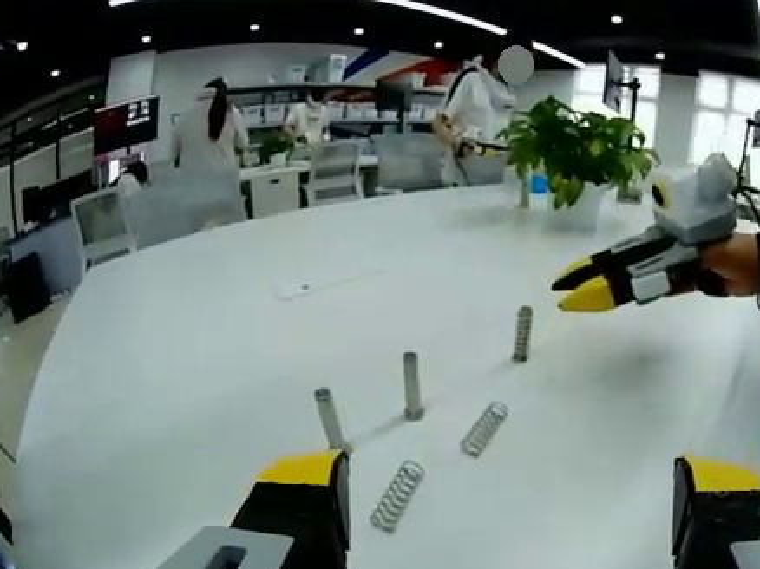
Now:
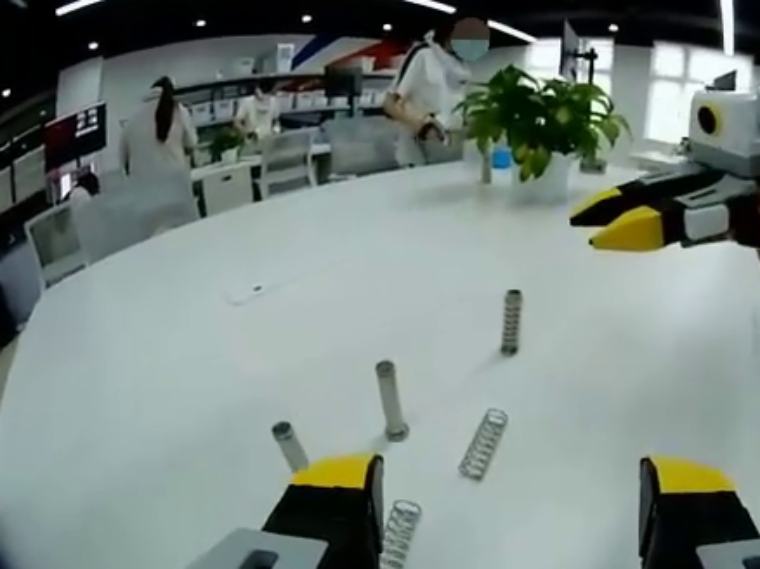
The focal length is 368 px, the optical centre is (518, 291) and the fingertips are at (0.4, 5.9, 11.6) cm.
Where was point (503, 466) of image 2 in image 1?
[499, 449]
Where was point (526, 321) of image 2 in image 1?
[536, 334]
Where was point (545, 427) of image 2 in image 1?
[544, 422]
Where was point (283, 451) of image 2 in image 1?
[319, 412]
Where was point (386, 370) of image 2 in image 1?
[410, 359]
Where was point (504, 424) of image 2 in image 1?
[504, 415]
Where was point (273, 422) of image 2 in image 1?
[315, 388]
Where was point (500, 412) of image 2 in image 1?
[502, 405]
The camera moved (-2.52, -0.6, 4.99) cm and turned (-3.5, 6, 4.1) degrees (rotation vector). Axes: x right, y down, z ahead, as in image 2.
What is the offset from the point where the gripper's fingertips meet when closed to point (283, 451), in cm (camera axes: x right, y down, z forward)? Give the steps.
In image 1: (319, 412)
Lens distortion: too large to triangulate
Depth by eye ≈ 14.6 cm
Right of the camera ≈ -12.0 cm
Down from the camera ≈ 8.2 cm
Offset = (right, down, depth) - fingertips = (-12.0, 8.2, 14.6) - (0.4, 5.9, 11.6) = (-12.4, 2.3, 3.0) cm
Between the fingers? no
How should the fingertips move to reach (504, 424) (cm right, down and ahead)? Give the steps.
In image 1: (504, 415)
Lens distortion: small
Without the rotation = (504, 415) rotated by (3.5, -6, -4.1) degrees = (474, 393)
Disparity in y = 393 - 424 = -31 px
Pixels from centre = 393 - 291 = 102 px
Depth = (focal length * move down - pixels from centre * move ahead) / disparity = (368 * (-0.6) - 102 * 4.99) / (-31) = (-220.8 - 508.98) / (-31) = -729.78 / (-31) = 23.5 cm
Right of the camera ≈ -1.0 cm
Down from the camera ≈ 8.9 cm
Offset = (right, down, depth) - fingertips = (-1.0, 8.9, 23.5) - (0.4, 5.9, 11.6) = (-1.4, 3.0, 11.9) cm
Between the fingers? no
